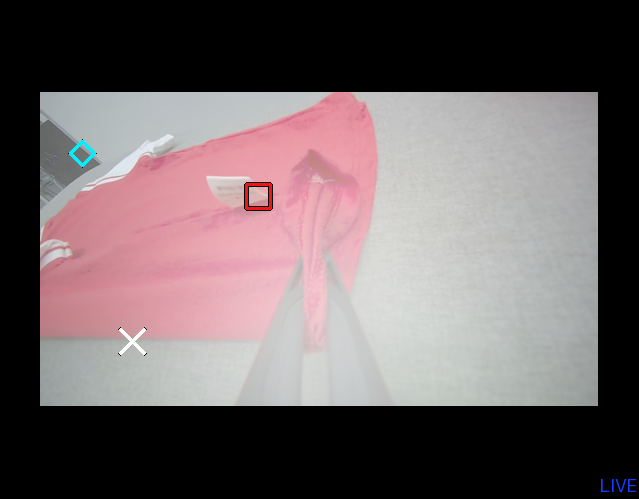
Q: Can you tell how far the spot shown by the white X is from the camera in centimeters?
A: Approximately 12.9 cm
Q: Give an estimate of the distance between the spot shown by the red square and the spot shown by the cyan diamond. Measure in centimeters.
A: Approximately 125.1 cm
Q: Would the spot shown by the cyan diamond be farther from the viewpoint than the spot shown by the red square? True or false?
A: True
